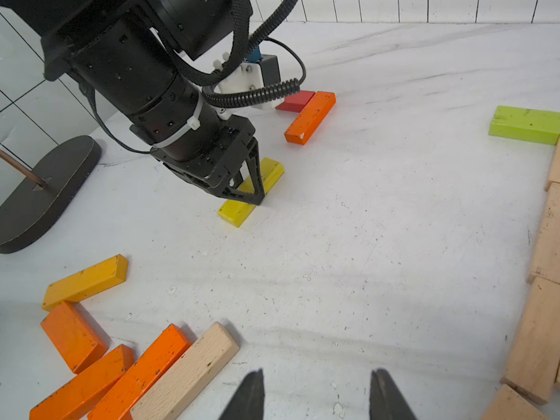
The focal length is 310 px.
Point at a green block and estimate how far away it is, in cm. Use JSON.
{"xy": [532, 125], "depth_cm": 30.5}
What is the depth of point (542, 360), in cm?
19.4
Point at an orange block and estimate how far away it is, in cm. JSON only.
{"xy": [109, 416], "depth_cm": 24.9}
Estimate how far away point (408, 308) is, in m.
0.249
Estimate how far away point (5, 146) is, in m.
0.531
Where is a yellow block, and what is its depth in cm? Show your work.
Pixel: (106, 274)
Edges: (43, 302), (127, 265)
Size in pixels = sqrt((127 - 43)^2 + (302 - 265)^2) = 92 px
Real size ≈ 9.7 cm
Depth = focal length * real size / size in pixels = 310 * 9.7 / 92 = 32.7 cm
